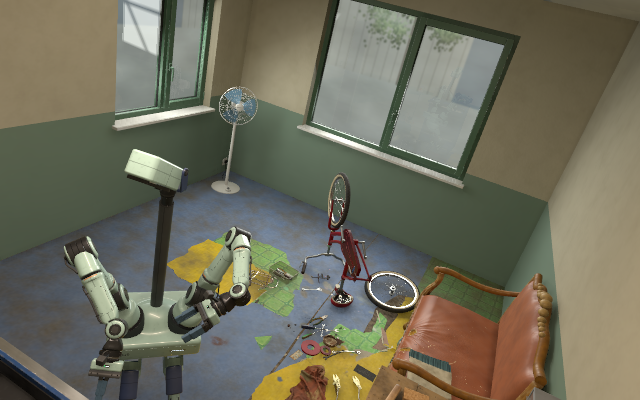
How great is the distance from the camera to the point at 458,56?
560.5 centimetres

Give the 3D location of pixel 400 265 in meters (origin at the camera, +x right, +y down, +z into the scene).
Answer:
(0.814, 0.662, 4.383)

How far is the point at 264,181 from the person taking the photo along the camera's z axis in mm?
5339

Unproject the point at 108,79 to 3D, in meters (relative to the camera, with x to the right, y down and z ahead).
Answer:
(-1.666, -0.949, 3.416)

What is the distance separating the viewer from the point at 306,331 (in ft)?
10.60

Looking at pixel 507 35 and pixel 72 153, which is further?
pixel 507 35

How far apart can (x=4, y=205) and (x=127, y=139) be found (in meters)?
1.10

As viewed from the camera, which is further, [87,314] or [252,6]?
[252,6]

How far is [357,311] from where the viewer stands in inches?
140.75

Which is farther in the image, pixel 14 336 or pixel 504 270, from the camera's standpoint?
pixel 504 270

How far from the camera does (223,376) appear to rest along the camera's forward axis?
2.71m

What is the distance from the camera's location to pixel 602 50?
11.562ft

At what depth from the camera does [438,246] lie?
463.4 cm

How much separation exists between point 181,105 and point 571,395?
3978mm

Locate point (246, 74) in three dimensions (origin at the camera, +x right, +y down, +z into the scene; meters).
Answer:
(-0.846, -1.445, 4.991)

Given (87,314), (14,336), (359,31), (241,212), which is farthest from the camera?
(359,31)

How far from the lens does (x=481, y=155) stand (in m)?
4.17

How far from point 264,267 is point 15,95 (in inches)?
86.85

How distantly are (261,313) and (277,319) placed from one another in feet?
0.43

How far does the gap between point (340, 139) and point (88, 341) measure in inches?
120.26

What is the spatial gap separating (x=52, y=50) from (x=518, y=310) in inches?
138.18

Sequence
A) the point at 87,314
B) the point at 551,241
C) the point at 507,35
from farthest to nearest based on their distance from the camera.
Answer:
1. the point at 507,35
2. the point at 551,241
3. the point at 87,314

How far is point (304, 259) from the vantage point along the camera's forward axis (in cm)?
400.9
